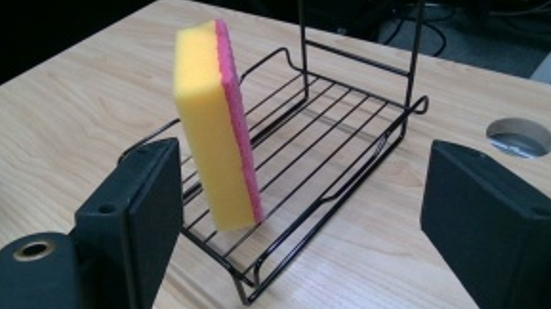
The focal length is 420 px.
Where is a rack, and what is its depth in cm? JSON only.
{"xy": [328, 128], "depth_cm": 37.9}
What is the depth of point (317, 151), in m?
0.36
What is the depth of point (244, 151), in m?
0.22
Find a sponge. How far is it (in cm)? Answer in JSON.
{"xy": [206, 94], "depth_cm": 19.3}
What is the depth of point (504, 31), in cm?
168.7
